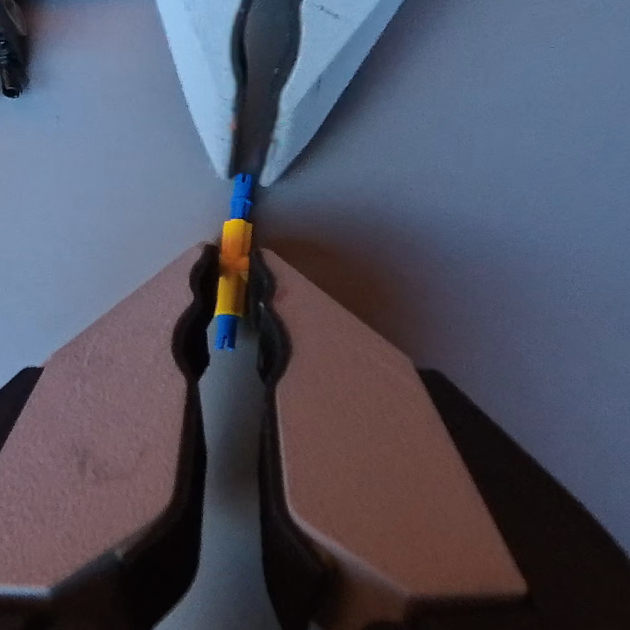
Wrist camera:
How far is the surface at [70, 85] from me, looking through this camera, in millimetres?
Approx. 152 millimetres.
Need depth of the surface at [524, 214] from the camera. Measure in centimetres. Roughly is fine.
Approx. 17 centimetres.
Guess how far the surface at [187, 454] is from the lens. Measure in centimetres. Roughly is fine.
Approx. 8 centimetres.
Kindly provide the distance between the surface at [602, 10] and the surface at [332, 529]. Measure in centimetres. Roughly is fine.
Approx. 18 centimetres.
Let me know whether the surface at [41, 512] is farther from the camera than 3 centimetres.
Yes.
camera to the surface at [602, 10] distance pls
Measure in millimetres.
Approx. 186 millimetres.
